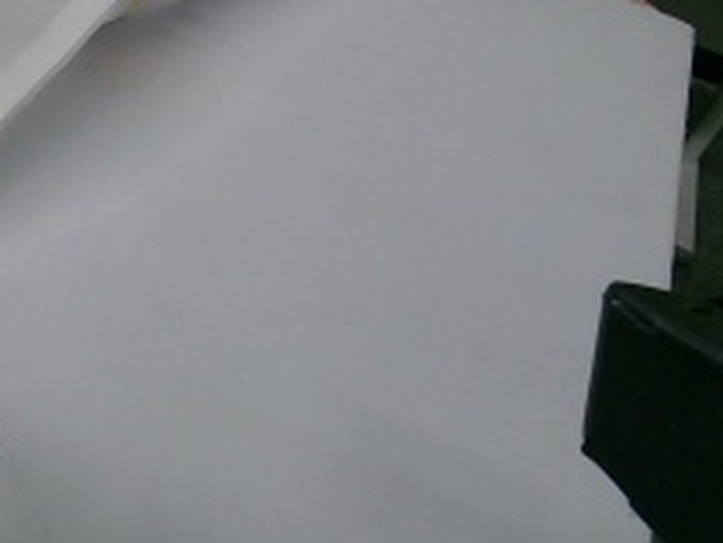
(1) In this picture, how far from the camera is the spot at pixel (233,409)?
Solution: Approximately 15.7 cm
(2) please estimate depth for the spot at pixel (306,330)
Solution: Approximately 18.0 cm
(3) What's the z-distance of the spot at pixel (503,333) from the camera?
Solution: Approximately 20.2 cm
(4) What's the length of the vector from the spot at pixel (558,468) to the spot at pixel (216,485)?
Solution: Approximately 7.7 cm
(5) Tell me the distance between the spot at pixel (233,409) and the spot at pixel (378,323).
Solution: Approximately 4.8 cm
